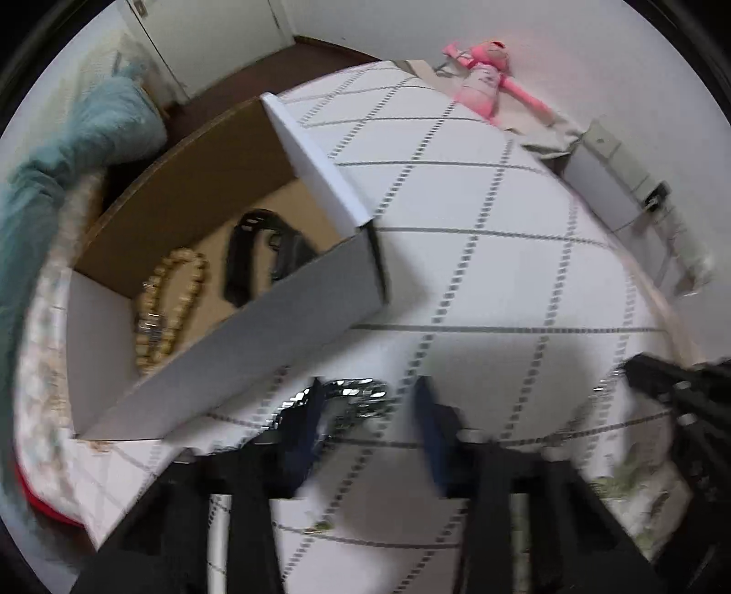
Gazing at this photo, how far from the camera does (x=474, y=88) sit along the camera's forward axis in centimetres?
45.9

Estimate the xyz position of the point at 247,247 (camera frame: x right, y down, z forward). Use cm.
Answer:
(-7.3, -3.8, 15.6)

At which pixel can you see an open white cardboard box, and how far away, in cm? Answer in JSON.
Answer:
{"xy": [256, 338], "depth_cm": 9.6}

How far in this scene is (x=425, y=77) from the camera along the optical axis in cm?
52.8

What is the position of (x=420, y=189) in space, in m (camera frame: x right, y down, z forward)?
(0.033, -0.075, 0.161)

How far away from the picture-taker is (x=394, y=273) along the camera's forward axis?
14.7 centimetres

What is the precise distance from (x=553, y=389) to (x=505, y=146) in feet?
0.555

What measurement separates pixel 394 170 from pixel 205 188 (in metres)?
0.123

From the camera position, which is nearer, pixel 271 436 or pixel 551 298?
pixel 271 436

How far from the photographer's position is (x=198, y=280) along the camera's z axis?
0.519 ft

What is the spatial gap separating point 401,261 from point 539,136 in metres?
0.597

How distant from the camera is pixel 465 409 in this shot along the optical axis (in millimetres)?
122

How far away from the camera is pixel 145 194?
0.117 m

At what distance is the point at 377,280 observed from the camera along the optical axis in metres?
0.111

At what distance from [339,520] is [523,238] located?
18.4 cm

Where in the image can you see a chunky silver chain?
(357, 392)

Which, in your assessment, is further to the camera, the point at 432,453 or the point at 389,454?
the point at 389,454

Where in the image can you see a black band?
(256, 255)

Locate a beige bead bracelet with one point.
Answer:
[168,297]

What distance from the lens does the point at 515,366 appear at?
124 millimetres

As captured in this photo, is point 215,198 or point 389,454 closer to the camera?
point 389,454
